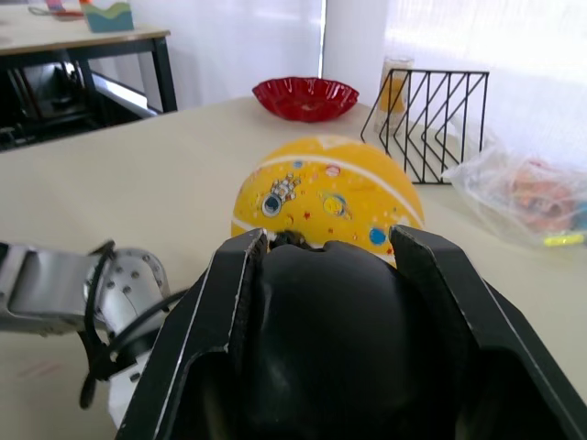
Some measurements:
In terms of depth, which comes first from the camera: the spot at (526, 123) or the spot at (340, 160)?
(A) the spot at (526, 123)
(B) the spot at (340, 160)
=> (B)
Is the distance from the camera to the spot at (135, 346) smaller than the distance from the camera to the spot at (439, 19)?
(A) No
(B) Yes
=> (B)
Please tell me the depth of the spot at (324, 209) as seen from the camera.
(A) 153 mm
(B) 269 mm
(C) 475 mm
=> (B)
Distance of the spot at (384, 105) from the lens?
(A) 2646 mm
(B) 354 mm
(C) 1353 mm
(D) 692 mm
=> (D)
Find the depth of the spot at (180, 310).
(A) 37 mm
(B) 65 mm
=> (B)
